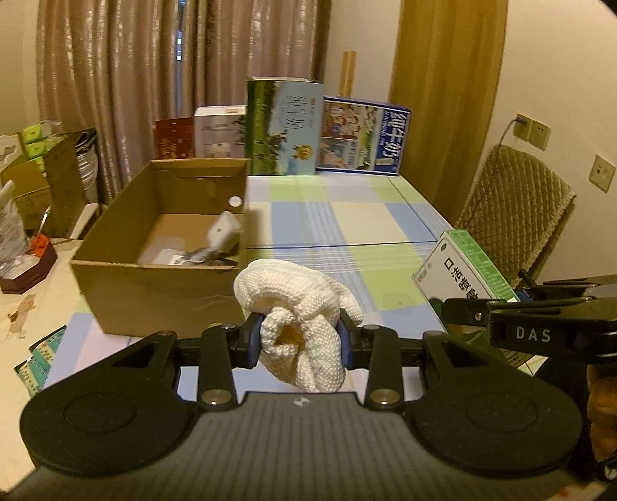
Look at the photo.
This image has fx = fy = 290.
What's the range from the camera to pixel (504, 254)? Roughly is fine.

87 cm

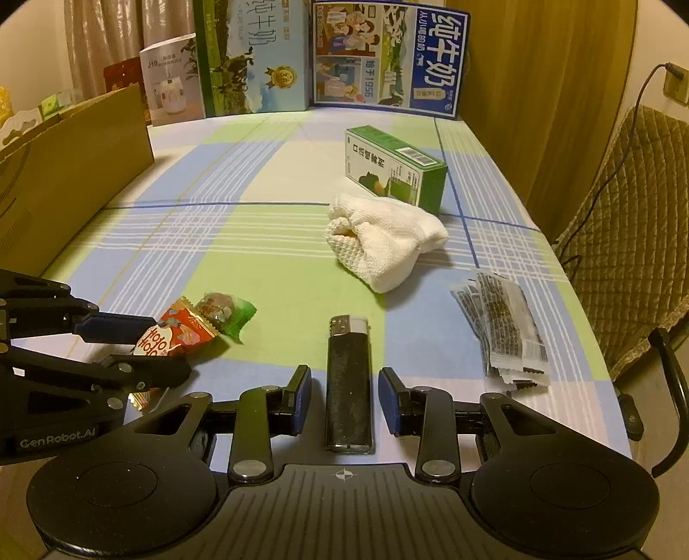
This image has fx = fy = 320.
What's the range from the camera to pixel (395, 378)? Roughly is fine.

12 cm

